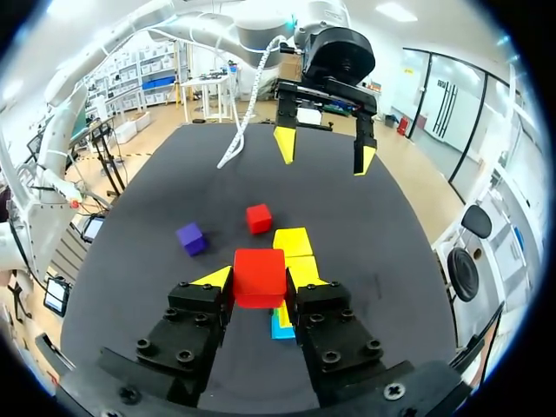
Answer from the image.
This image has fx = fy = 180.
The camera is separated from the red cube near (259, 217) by 10 in.
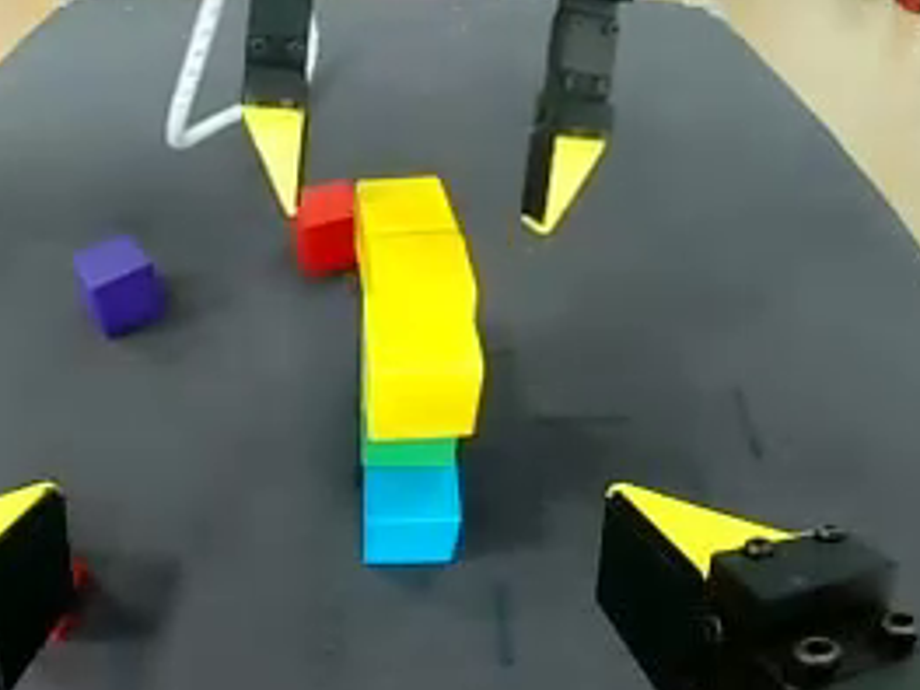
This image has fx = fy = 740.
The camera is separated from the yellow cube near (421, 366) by 8 in.
